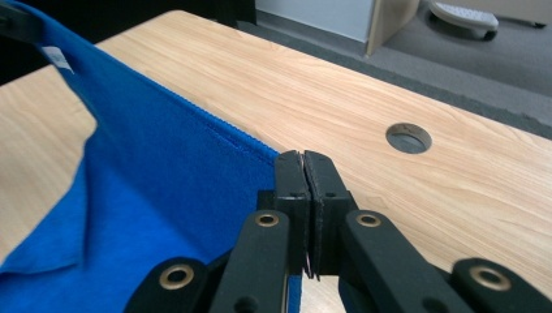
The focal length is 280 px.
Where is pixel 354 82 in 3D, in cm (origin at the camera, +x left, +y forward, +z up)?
(-11.2, 39.9, 10.3)

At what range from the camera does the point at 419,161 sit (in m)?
0.30

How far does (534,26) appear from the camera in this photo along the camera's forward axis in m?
1.59

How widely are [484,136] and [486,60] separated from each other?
4.755ft

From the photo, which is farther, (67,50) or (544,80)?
(544,80)

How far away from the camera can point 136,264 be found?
0.24 m

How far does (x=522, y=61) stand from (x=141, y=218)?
182.5cm

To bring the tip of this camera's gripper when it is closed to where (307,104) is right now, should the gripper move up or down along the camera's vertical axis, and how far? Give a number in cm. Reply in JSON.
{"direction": "up", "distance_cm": 7.4}

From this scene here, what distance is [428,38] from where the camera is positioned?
159.0 cm

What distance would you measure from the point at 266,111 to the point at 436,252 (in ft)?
0.80

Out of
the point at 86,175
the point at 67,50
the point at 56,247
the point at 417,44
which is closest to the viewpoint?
the point at 67,50

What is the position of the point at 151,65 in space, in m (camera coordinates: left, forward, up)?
(0.204, 0.463, 0.148)

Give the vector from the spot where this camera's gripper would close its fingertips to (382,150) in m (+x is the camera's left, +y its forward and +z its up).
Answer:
(-0.110, 0.201, 0.013)

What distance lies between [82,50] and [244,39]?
32.6cm

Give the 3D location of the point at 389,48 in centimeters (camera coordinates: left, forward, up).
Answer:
(-62.8, 154.5, 58.8)

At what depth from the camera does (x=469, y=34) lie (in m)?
1.58

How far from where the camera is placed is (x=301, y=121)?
0.35 metres

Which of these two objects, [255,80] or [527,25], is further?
[527,25]

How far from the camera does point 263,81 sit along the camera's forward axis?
1.359ft

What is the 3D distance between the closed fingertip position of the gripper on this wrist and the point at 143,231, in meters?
0.21

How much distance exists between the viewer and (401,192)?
27.8 cm

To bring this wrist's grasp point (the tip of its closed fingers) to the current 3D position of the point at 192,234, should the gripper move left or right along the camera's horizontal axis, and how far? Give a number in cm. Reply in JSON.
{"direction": "left", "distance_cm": 8.4}

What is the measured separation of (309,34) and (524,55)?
1.10 m

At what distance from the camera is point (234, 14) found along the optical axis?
158.0 centimetres

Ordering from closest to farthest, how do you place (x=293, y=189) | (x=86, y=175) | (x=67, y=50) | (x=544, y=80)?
(x=293, y=189)
(x=67, y=50)
(x=86, y=175)
(x=544, y=80)

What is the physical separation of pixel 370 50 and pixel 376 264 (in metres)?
1.63
